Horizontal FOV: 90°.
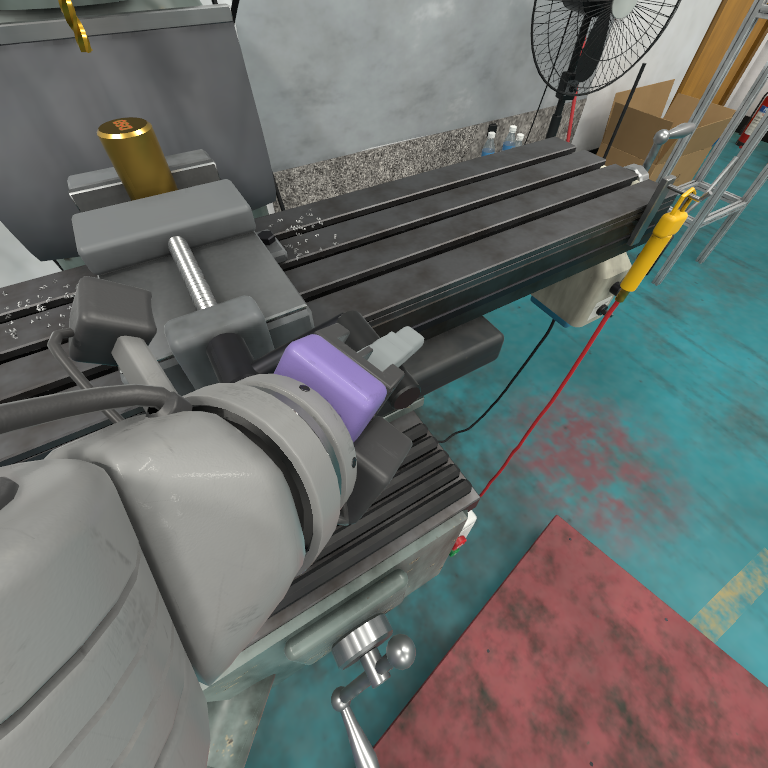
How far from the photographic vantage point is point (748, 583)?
48.01 inches

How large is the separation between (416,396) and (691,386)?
1.990m

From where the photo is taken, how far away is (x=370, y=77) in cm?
180.7

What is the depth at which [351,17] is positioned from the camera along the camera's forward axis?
1.612m

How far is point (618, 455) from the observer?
149.6 cm

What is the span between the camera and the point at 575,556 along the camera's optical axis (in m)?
1.145

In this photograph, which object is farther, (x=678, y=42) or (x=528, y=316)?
(x=678, y=42)

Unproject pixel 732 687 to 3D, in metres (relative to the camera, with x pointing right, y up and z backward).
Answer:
(0.869, -0.757, -0.957)

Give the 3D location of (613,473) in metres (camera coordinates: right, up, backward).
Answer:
(0.866, -0.338, -1.449)

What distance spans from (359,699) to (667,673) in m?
0.797

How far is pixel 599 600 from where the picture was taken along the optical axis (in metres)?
1.074

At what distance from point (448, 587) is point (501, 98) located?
2.578 m

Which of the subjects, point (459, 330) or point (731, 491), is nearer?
point (459, 330)

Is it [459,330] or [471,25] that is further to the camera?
[471,25]

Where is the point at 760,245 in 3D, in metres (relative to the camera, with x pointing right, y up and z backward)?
(2.350, 0.865, -2.397)

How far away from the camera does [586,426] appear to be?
5.171ft

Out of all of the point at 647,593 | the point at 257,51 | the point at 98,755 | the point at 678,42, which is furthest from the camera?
the point at 678,42

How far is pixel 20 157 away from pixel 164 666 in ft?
2.394

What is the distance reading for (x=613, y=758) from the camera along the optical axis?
0.878m

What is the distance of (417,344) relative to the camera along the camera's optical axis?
258mm

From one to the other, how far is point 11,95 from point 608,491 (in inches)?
69.34

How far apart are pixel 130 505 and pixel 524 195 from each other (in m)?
0.632

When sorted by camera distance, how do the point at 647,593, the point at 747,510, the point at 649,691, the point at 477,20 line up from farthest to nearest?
the point at 477,20, the point at 747,510, the point at 647,593, the point at 649,691
